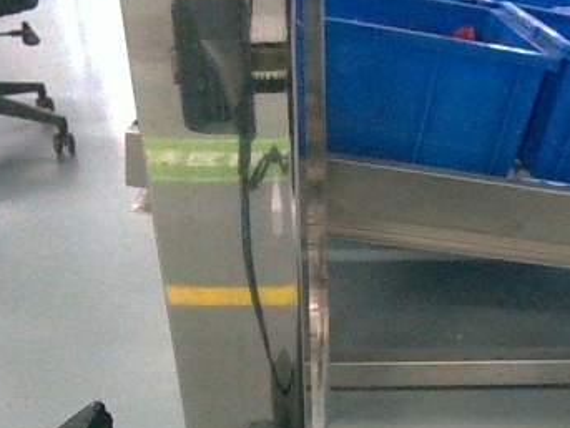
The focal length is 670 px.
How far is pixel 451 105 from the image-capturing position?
824 millimetres

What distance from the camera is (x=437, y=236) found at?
857mm

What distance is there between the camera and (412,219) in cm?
84.9

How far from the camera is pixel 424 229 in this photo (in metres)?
0.854

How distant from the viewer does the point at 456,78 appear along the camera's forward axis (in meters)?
0.807

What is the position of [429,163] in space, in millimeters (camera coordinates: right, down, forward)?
(186, -65, 865)

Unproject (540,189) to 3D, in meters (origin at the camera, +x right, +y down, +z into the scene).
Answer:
(0.319, -0.031, 0.820)

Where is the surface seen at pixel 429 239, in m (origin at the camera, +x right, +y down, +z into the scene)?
(0.187, 0.034, 0.861)

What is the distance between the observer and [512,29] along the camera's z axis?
0.953 metres

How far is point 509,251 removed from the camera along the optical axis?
860 mm

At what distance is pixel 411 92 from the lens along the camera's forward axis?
2.686ft

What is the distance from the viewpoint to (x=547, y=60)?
2.577ft
